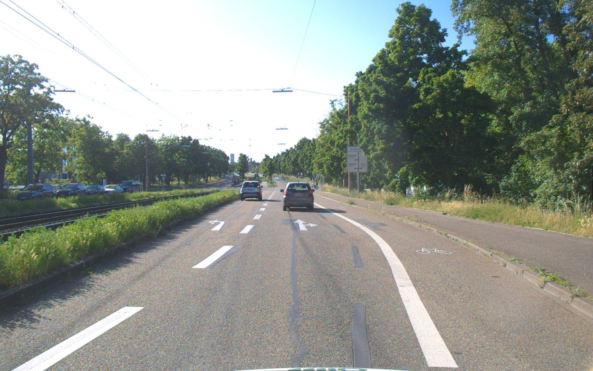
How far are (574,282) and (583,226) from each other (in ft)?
22.3

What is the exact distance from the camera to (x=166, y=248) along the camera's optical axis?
11.7m

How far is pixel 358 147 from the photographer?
50.1m

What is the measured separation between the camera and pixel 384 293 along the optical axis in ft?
23.2

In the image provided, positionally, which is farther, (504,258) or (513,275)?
(504,258)

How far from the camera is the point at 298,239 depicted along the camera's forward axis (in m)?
13.3

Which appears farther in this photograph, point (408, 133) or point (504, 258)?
point (408, 133)

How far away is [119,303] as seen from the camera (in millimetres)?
6505

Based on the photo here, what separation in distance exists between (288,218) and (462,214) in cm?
731

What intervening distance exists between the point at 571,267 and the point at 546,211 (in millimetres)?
8393

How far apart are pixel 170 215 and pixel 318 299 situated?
11.0m

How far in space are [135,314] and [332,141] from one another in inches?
2462

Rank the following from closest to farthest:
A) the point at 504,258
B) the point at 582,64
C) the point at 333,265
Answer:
the point at 333,265
the point at 504,258
the point at 582,64

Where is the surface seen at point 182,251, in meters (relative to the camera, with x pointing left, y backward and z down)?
(2.68, -11.24, 1.47)

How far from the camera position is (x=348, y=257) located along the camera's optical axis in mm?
10247

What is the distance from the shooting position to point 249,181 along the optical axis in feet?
134

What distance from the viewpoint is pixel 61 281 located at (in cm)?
749

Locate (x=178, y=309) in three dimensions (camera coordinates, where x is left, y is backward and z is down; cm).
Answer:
(153, -620, 151)

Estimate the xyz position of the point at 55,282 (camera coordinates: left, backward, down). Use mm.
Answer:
(3585, -7278, 1383)

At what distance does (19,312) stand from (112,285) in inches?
63.4

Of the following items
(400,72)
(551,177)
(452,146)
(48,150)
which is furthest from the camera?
(48,150)

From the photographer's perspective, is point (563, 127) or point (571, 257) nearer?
point (571, 257)

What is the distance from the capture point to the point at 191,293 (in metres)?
7.12
